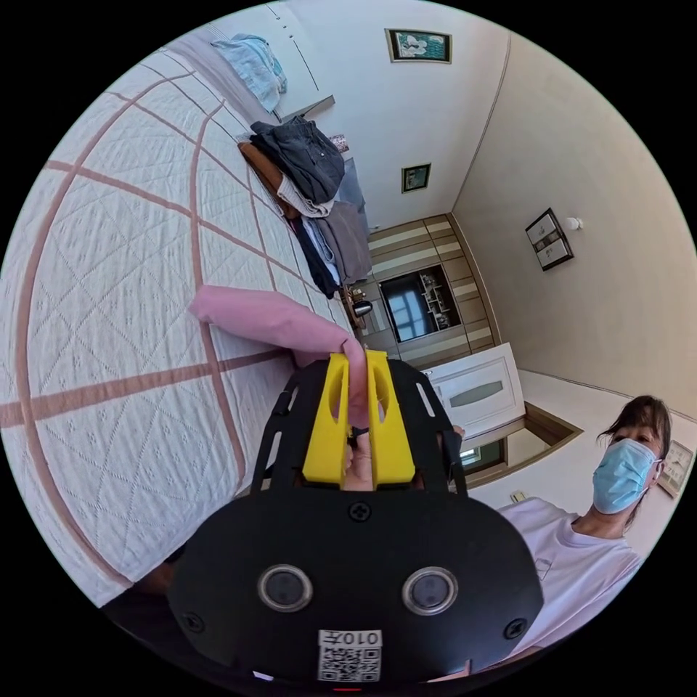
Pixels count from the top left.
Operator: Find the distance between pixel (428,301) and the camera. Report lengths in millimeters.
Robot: 3818
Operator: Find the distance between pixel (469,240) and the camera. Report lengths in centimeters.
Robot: 337.2
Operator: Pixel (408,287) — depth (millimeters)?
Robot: 3866
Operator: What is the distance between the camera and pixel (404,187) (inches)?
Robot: 101.6
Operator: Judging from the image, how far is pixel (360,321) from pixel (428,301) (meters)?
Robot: 1.811
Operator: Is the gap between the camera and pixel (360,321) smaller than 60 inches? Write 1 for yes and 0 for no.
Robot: 0
